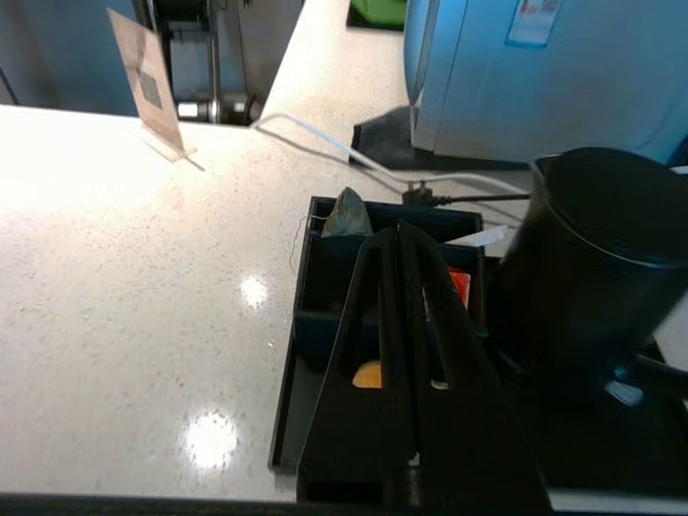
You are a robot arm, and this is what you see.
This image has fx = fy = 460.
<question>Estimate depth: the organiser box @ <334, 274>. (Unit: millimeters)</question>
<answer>438 millimeters.</answer>
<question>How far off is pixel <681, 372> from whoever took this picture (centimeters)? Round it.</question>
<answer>35 centimeters.</answer>
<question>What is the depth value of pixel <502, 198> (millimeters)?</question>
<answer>543 millimeters.</answer>
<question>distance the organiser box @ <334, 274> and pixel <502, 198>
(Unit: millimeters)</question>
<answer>241 millimeters.</answer>
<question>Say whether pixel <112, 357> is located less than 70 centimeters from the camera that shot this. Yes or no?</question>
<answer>Yes.</answer>
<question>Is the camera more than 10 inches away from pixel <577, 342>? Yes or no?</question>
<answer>Yes.</answer>
